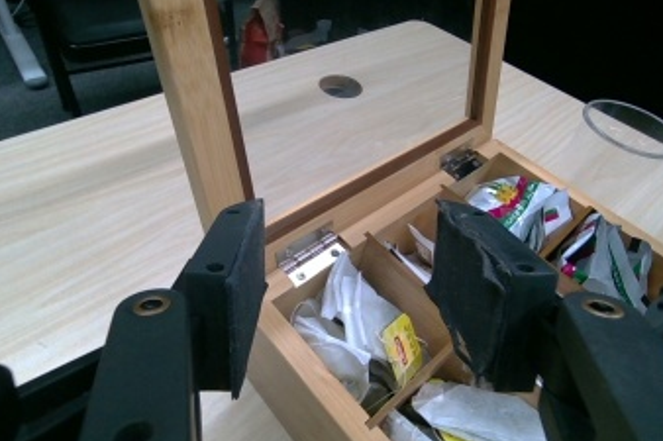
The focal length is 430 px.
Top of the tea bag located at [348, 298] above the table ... 3.0 inches.
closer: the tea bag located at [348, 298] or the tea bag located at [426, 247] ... The tea bag located at [348, 298].
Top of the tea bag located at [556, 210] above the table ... 2.9 inches.
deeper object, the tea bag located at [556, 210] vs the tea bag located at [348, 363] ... The tea bag located at [556, 210].
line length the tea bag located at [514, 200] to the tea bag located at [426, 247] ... 3.3 inches.
